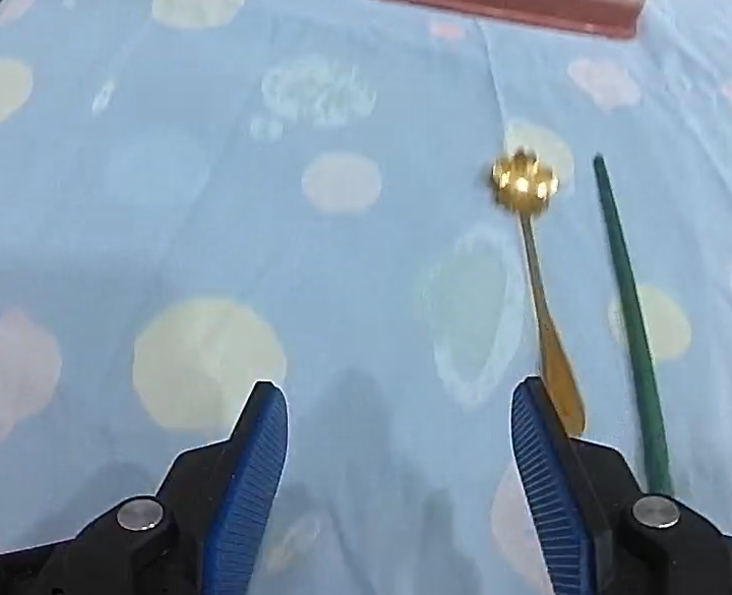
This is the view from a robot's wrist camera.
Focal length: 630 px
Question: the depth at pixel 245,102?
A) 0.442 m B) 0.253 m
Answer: B) 0.253 m

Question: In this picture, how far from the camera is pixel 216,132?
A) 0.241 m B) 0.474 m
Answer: A) 0.241 m

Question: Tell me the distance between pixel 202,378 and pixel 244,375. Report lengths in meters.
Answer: 0.013 m

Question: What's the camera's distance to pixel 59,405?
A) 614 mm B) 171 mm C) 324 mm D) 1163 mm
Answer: B) 171 mm

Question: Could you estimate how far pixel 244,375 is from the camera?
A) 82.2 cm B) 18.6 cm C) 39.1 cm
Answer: B) 18.6 cm

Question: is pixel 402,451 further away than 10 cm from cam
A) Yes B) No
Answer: A) Yes

